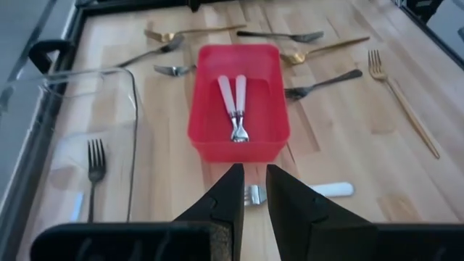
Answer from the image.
**Question:** Numbering them 1 and 2 from the left in this photo, which gets number 1, the white handle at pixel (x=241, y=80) or the gold fork at pixel (x=378, y=72)?
**Answer:** the white handle

**Question:** If you slide a card upward over the picture from the bottom, which of the white handle or the black fork at pixel (x=97, y=162) disappears later?
**Answer:** the white handle

**Question:** If the white handle and the gold fork at pixel (x=378, y=72) traded places in a tray, with the gold fork at pixel (x=378, y=72) moving to where the white handle is, which way in the image would the gold fork at pixel (x=378, y=72) move, left or right?
**Answer:** left

**Question:** If you guide a person facing the camera toward the black fork at pixel (x=97, y=162) by clock directions, with 12 straight ahead, is it closer to 3 o'clock or 9 o'clock?
**Answer:** 3 o'clock

